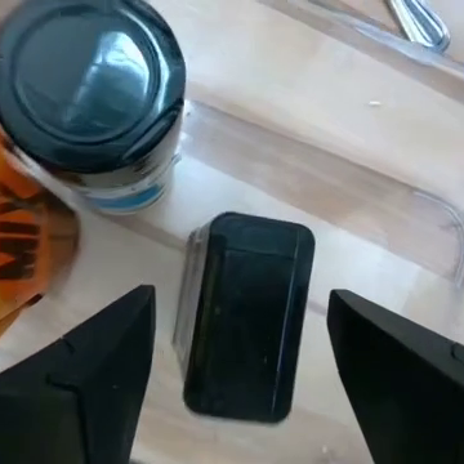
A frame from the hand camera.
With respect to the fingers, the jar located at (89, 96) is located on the left.
